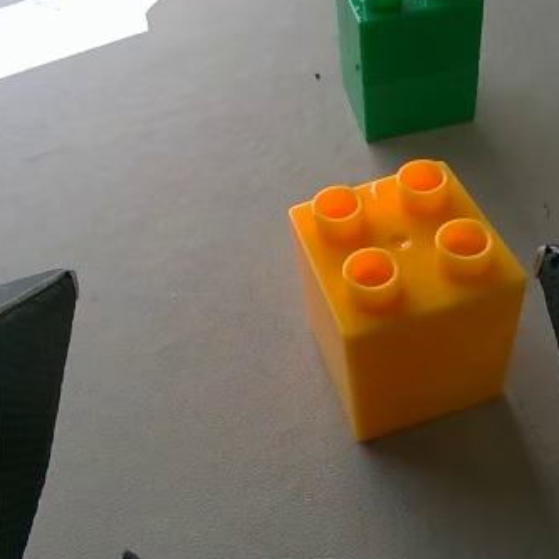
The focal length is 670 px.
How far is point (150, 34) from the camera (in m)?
0.254
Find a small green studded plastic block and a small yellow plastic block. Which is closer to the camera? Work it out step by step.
Small green studded plastic block: at (410, 9), depth ≈ 16.9 cm
Small yellow plastic block: at (413, 286), depth ≈ 11.1 cm
Depths: 11.1 < 16.9
Closer to the camera: small yellow plastic block
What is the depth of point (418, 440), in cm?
12.8
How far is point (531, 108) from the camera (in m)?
0.187
